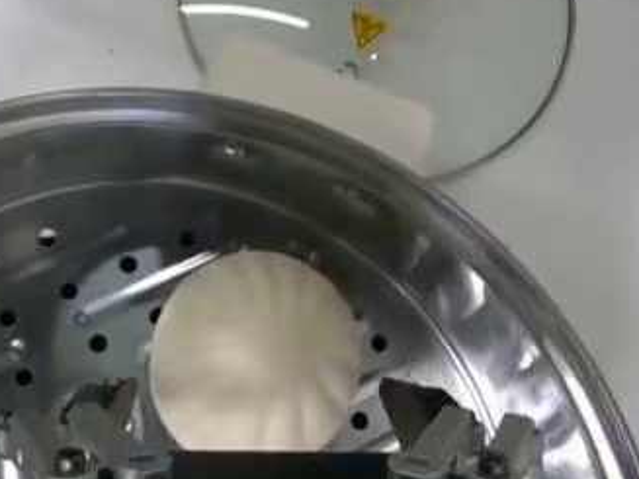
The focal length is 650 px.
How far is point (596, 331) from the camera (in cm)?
41.0
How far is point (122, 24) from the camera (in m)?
0.43
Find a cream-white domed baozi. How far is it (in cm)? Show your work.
Pixel: (255, 360)
Endpoints: (151, 349), (358, 349)
Size in the image = 358 - 151 = 207 px
True size ≈ 7.0 cm
Depth = focal length × true size / size in the image = 650 × 7.0 / 207 = 22.0 cm
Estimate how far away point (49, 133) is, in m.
0.19
